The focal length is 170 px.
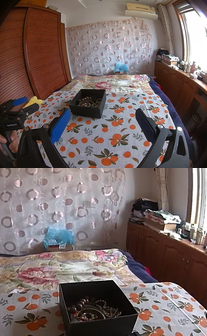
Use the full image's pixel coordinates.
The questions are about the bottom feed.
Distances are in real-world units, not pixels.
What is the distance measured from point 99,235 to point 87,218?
0.960ft

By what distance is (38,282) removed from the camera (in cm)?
97.9

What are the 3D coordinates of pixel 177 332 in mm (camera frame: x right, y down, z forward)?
(179, 166, 328)

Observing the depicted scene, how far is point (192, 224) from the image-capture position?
1.878 metres

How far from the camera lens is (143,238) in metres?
2.120

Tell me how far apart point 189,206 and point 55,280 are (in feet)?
5.863

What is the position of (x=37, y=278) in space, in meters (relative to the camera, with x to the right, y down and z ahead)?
(-0.432, 0.169, 1.032)

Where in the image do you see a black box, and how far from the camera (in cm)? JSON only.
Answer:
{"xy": [98, 312], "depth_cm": 31.6}

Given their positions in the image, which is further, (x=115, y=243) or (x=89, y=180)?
(x=115, y=243)

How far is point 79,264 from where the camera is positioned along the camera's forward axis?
1.337 m

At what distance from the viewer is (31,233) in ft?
6.439

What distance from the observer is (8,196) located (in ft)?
5.603

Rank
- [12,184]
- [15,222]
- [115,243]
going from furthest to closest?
[115,243]
[15,222]
[12,184]

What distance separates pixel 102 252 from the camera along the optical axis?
159.7cm

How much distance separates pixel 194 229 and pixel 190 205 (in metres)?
0.358

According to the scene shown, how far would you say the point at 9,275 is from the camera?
1.041 m

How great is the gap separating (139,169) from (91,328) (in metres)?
2.460

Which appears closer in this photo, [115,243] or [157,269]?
[157,269]
